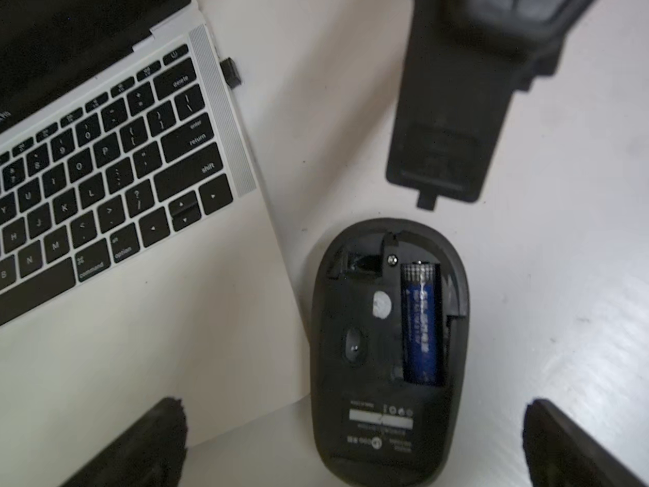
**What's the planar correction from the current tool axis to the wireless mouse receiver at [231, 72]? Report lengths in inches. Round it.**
left by 3 inches; up by 3 inches

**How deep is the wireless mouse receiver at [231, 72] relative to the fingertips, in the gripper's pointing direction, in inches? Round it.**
about 6 inches

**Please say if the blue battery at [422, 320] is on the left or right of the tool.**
right

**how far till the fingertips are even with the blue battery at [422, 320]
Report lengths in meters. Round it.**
about 0.04 meters

